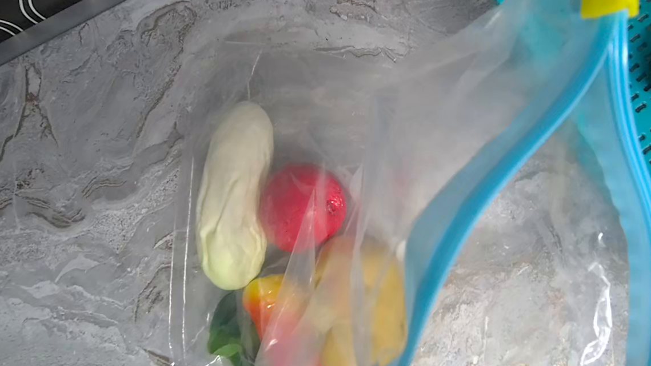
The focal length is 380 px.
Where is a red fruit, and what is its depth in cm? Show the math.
Position in the image: (301, 202)
Endpoints: (259, 212), (345, 199)
Apparent size = sqrt((345 - 259)^2 + (212 - 199)^2) = 87 px
Actual size: about 6.4 cm
Distance from the camera = focal length * actual size / apparent size = 380 * 6.4 / 87 = 28.0 cm
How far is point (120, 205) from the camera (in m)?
0.318
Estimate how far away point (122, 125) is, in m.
0.327
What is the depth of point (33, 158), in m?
0.328
